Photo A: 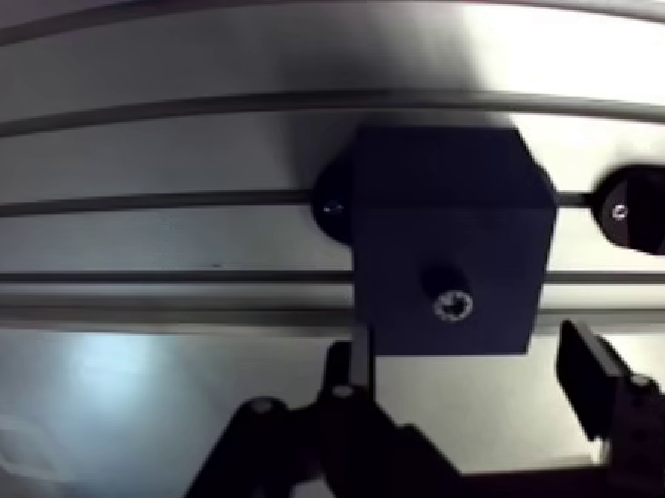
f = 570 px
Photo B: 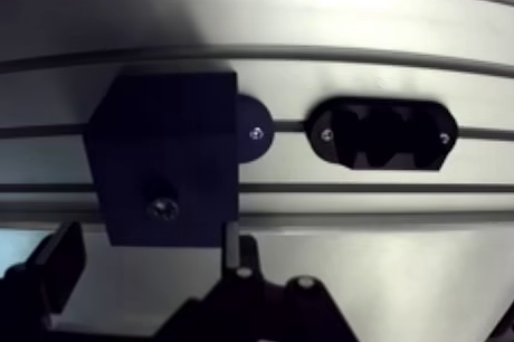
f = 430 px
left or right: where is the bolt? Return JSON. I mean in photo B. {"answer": "left"}
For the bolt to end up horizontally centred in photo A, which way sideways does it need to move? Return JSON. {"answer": "left"}
